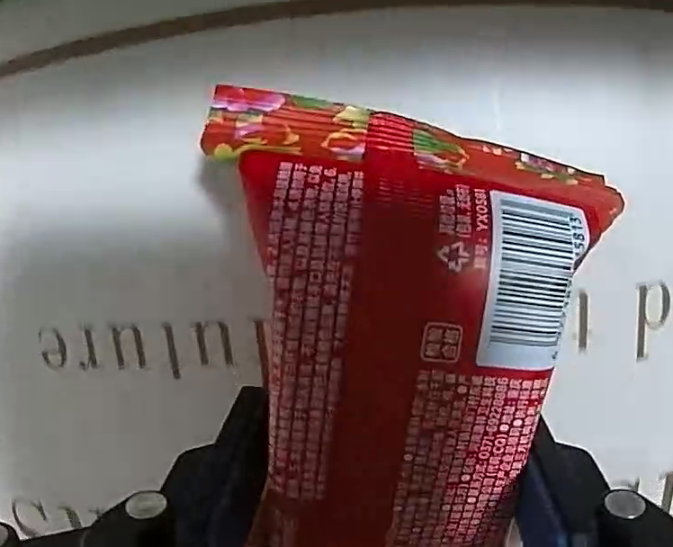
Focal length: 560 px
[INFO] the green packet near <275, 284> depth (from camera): not visible
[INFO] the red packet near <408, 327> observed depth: 87 millimetres
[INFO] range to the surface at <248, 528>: 91 millimetres
